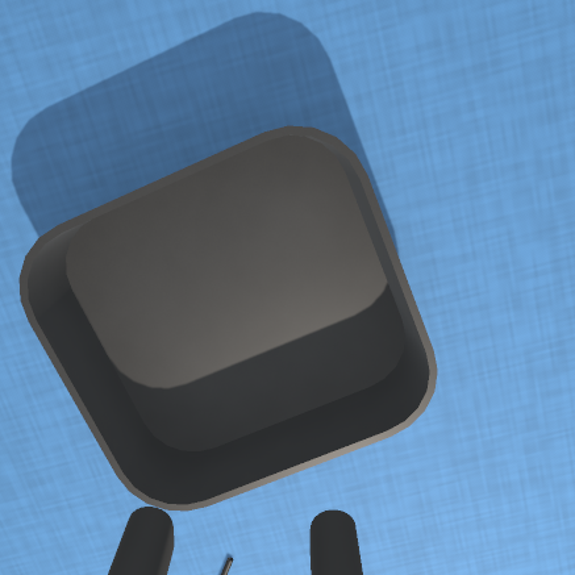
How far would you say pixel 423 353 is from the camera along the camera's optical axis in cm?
27.3

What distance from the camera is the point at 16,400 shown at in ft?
1.055

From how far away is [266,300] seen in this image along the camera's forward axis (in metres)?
0.309

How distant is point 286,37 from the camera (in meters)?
0.282

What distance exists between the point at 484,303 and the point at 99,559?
0.865 feet

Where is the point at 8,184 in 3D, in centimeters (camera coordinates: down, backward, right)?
(-5.0, -29.4, -13.6)

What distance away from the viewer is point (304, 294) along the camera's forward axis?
1.012ft

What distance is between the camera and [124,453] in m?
0.285

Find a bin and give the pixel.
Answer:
(233, 320)

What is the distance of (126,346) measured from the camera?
313 mm

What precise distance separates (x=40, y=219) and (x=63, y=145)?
38 mm

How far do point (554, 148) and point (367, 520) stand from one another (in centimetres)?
22.3

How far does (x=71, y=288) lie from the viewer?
304 mm

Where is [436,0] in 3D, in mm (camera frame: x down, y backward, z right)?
(-129, -280, 67)
